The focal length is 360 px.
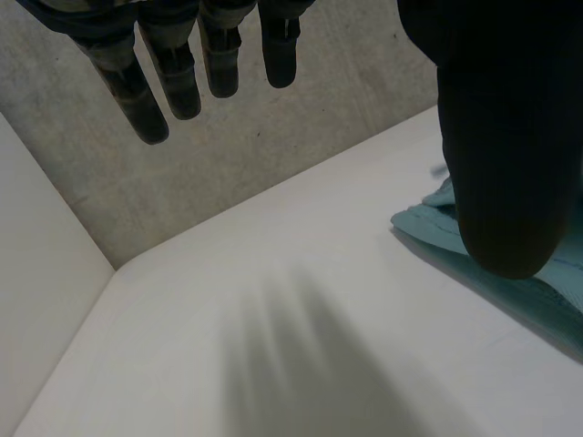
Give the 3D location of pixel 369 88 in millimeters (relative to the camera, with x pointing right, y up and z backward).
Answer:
(147, 254, -681)

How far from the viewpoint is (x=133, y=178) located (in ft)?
2.112

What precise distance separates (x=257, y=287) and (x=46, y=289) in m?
0.305

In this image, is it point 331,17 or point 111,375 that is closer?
point 111,375

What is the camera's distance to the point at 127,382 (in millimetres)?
313

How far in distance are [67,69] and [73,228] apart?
10.26 inches

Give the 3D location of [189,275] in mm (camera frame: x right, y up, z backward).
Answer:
(-136, -72, -474)

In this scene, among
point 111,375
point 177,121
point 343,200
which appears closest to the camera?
point 111,375

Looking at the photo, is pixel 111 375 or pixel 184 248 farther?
pixel 184 248

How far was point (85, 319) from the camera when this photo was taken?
506mm

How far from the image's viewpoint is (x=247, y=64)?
62.6 centimetres

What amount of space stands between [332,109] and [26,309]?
0.566m

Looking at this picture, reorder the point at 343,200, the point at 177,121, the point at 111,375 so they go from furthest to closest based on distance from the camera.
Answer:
the point at 177,121, the point at 343,200, the point at 111,375

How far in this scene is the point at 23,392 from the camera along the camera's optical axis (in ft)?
1.177

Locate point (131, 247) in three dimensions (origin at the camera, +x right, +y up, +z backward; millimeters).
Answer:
(-305, -49, -677)

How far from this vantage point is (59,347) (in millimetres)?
434

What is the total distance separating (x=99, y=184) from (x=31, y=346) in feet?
1.048

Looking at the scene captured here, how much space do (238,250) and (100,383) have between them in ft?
0.702

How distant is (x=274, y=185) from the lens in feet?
2.283

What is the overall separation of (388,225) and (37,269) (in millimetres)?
451

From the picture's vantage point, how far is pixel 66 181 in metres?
0.623

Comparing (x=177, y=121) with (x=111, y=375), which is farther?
(x=177, y=121)

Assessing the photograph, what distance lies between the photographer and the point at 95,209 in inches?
25.42
